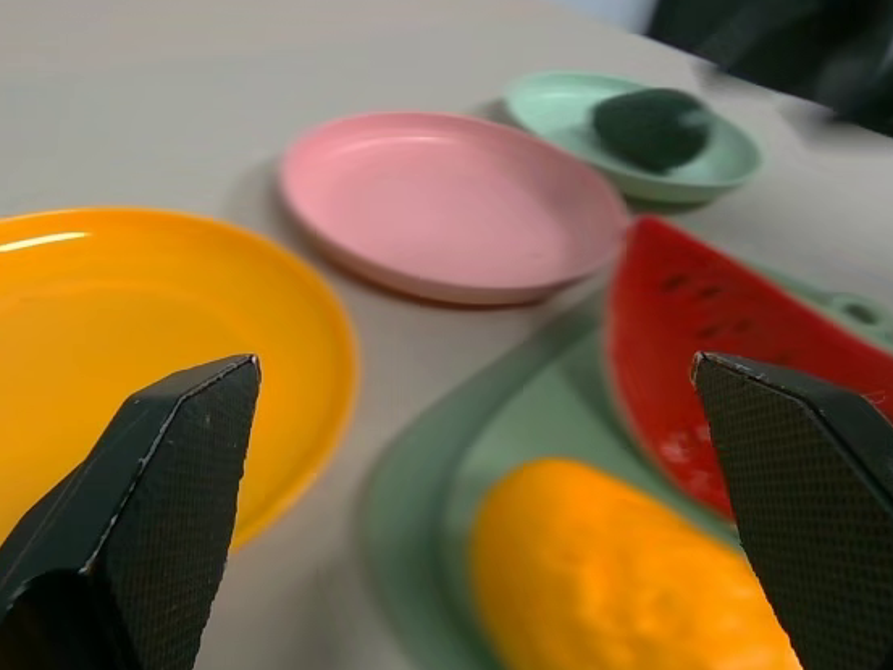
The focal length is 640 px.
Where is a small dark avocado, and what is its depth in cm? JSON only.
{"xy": [654, 128], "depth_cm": 43.3}
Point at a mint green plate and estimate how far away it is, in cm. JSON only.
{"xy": [727, 160], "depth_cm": 46.8}
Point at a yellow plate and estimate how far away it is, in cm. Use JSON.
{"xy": [41, 317], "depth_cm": 25.6}
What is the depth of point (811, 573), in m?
0.073
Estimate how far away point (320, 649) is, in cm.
17.6
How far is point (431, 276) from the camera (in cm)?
29.2
